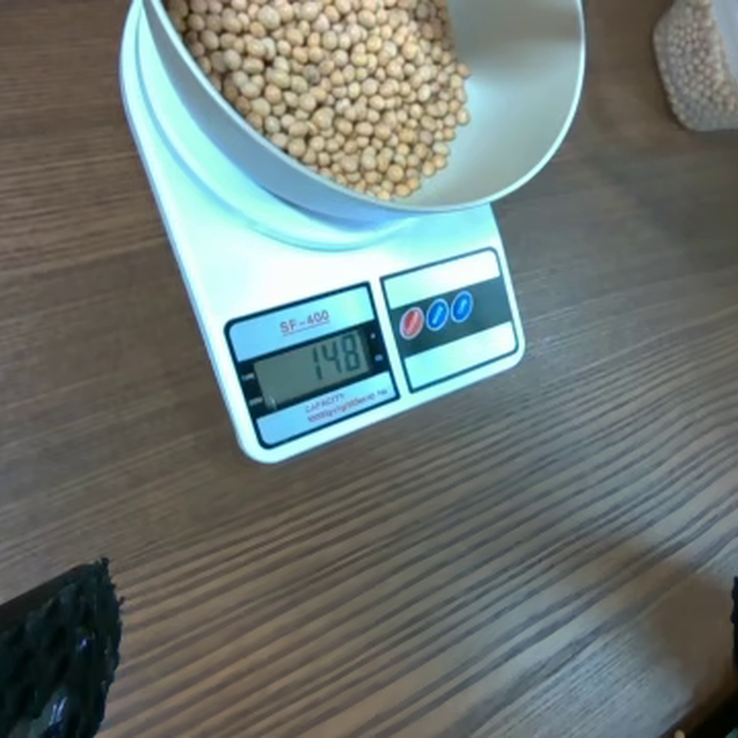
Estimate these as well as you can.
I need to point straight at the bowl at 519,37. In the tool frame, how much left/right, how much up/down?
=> Right by 3.3 cm and up by 7.5 cm.
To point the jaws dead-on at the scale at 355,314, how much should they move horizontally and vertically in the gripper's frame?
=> Left by 3.8 cm and down by 3.5 cm.
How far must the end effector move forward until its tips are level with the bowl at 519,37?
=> About 24.8 cm.
